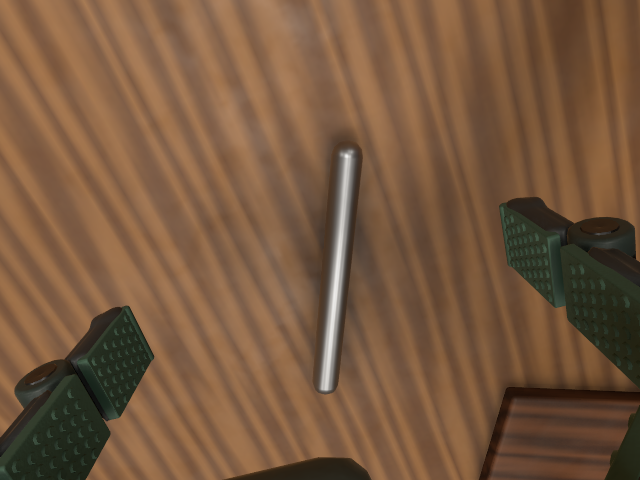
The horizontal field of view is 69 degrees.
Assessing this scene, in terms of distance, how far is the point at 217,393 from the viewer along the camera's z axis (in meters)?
0.42

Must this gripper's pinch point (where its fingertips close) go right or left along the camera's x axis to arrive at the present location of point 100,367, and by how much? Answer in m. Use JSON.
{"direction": "left", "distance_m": 0.068}

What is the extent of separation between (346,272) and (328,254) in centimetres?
2.0

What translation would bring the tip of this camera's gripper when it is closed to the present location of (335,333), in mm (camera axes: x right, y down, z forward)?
(14, 59, 204)

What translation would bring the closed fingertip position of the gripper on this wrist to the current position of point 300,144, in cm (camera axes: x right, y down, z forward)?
(-1.3, -8.7, 16.9)

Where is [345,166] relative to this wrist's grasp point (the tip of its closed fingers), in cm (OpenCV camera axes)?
(1.9, -6.8, 15.4)

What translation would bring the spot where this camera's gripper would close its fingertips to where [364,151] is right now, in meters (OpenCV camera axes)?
(0.034, -0.082, 0.174)

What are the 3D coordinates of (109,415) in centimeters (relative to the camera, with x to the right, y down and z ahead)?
(-6.8, 5.7, 14.9)

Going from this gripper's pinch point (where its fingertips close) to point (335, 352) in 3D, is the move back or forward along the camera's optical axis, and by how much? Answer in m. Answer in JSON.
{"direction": "forward", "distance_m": 0.211}

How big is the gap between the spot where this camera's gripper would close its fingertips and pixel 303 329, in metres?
0.23

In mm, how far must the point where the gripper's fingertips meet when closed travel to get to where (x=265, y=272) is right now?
209

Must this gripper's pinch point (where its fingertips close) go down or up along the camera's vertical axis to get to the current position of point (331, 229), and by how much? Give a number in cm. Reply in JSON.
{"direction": "up", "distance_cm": 2.4}

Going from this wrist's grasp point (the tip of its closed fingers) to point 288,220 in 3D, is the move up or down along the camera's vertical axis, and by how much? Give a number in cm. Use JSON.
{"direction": "up", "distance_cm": 3.2}

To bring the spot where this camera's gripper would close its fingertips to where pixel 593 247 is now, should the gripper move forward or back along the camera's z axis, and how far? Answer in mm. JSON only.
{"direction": "back", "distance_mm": 53}

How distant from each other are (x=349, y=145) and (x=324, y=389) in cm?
20.6

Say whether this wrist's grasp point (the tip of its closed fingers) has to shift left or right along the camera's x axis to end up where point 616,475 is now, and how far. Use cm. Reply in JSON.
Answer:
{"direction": "right", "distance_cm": 4.2}

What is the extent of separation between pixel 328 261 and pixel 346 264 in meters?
0.01

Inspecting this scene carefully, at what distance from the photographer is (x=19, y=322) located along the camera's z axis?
0.38 m

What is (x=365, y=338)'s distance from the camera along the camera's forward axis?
0.41 m

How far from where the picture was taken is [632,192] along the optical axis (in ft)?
1.22
